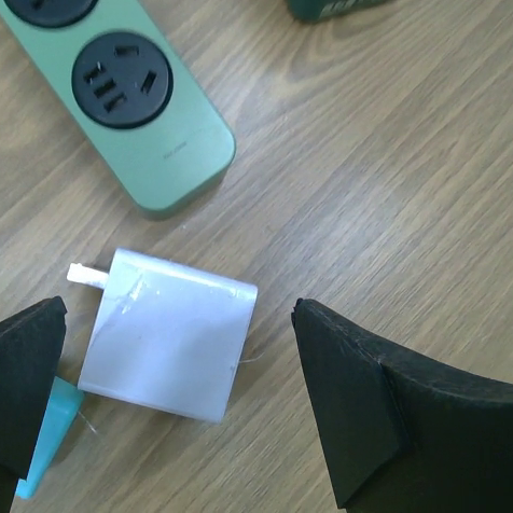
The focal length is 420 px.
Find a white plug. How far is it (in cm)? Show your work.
Position in the image: (169, 346)
Opposite edges: (132, 402), (168, 261)
Apparent size = sqrt((168 - 132)^2 + (402 - 261)^2) = 146 px
Physical size: about 5.3 cm
Depth = focal length * physical size / apparent size = 420 * 5.3 / 146 = 15.2 cm
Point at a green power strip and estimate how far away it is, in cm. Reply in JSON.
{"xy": [134, 114], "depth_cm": 15.2}
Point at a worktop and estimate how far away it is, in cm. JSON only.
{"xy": [408, 179], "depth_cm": 19.0}
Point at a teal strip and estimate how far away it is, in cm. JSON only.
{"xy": [53, 432], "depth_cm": 15.0}
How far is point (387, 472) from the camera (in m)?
0.080
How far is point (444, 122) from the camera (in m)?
0.192
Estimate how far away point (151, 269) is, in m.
0.152
